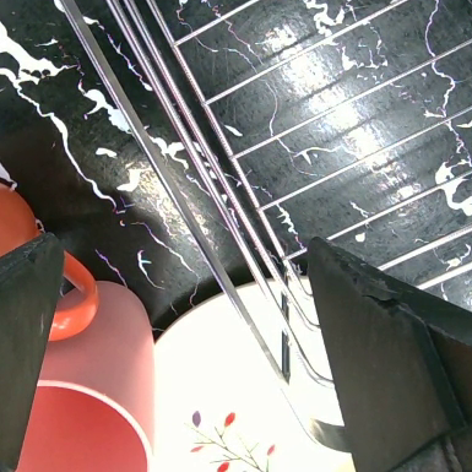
How far do I need to slide sideways to line up with the salmon-pink cup at (91,416)? Roughly is fine.
=> Roughly 5 cm left for the salmon-pink cup at (91,416).
From the tips of the fingers, how far is it to the handle? Roughly is fine.
=> I estimate 7 cm.
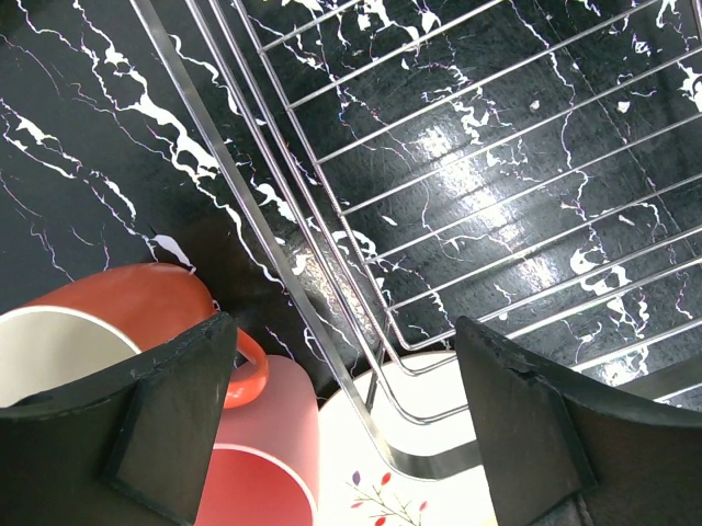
How far do I need to slide sideways to line up with the handle? Roughly is fine.
=> Roughly 5 cm left for the handle.
From the tips of the fingers, how far is it to the salmon-pink cup at (261,482)? Roughly is fine.
=> I estimate 15 cm.
